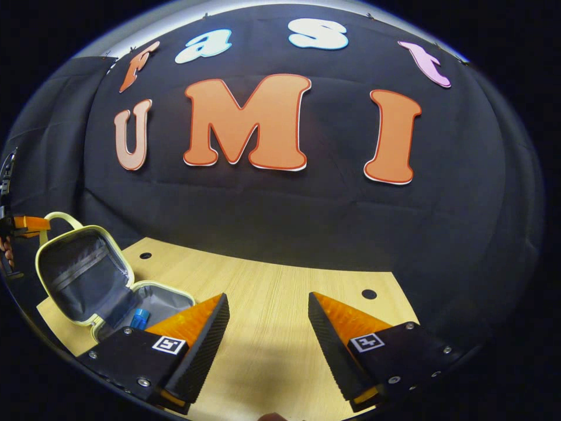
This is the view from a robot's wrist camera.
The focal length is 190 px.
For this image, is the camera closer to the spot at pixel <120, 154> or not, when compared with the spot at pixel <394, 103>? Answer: nope
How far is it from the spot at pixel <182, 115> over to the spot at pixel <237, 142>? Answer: 22.3 cm
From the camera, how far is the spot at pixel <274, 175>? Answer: 49.4 cm
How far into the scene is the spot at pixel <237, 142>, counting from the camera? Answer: 46.7 cm
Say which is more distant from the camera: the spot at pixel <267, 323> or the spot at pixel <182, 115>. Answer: the spot at pixel <182, 115>
